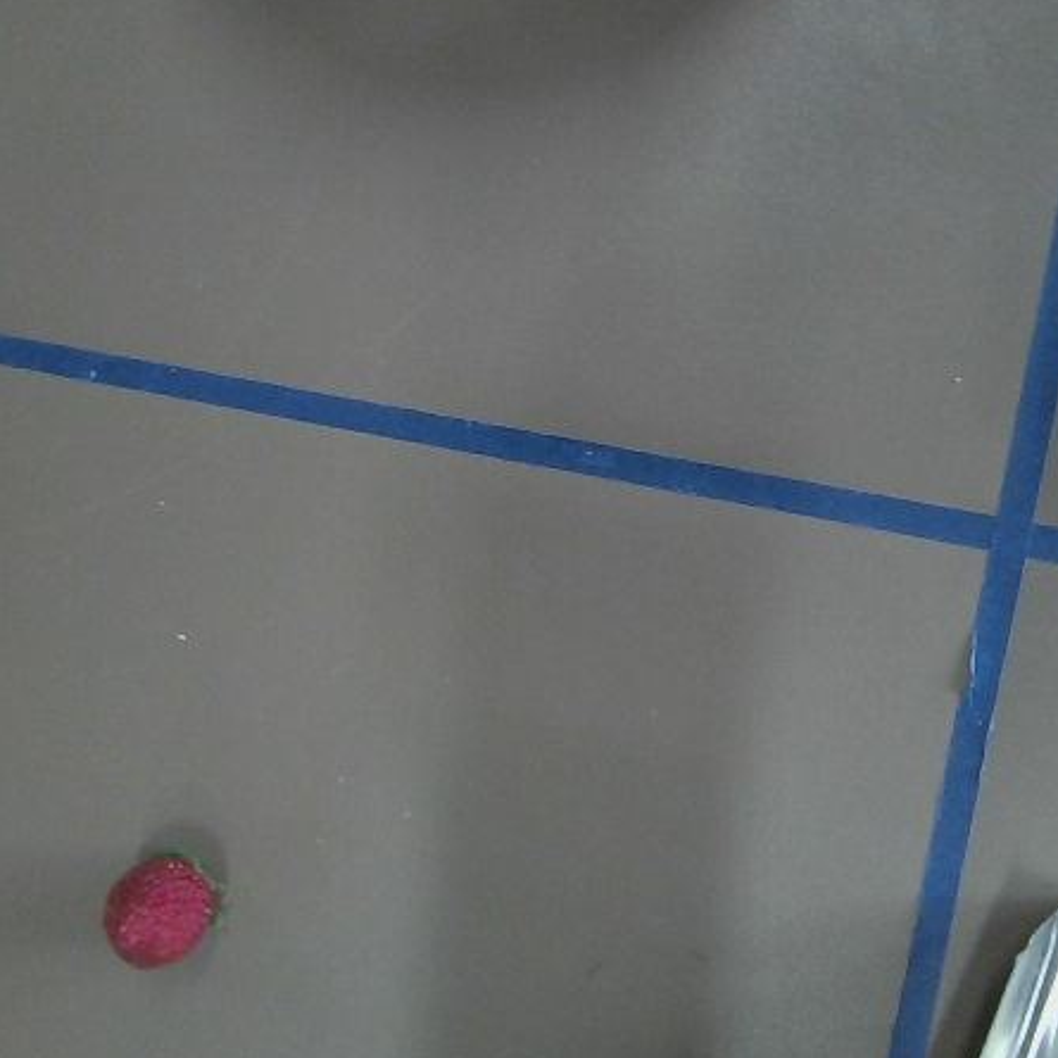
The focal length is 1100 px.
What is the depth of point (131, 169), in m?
0.348
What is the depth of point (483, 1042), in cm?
33.2
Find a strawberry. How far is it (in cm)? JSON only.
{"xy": [165, 902], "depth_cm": 32.6}
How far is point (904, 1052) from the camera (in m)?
0.314
